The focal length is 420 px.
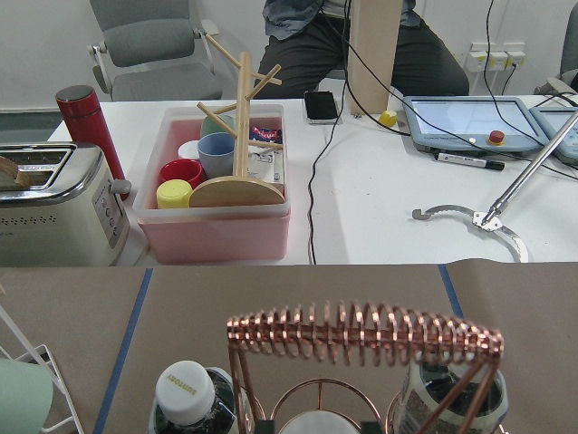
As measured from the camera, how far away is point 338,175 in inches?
35.39

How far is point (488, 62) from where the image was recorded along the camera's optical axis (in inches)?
91.27

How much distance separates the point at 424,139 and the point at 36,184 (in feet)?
2.484

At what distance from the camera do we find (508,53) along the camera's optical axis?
2.307m

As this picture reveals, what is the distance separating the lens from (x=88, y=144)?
670 mm

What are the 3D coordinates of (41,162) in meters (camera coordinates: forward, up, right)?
(0.634, 0.082, -0.373)

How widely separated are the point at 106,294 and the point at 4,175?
22.2 cm

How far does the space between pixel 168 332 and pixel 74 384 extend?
4.36 inches

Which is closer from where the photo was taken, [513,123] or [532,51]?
[513,123]

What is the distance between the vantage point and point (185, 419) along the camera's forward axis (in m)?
0.231

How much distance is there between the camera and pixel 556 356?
1.550 ft

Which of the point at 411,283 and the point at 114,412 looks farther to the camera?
the point at 411,283

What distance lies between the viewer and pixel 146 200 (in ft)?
2.225

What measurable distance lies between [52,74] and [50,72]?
15mm

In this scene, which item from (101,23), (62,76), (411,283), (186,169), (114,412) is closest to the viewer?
(114,412)

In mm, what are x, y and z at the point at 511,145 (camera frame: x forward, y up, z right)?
(921, 156, 486)

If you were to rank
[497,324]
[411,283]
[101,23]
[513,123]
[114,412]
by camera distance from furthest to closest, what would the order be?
[101,23], [513,123], [411,283], [497,324], [114,412]

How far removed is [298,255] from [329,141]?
0.371 m

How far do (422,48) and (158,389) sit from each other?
1.271 meters

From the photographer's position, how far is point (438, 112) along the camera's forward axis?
3.384 feet

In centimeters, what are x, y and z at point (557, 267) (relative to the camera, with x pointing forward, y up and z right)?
(56.8, -6.9, 36.3)

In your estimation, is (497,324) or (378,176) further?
(378,176)

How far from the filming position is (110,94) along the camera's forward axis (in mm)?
1980
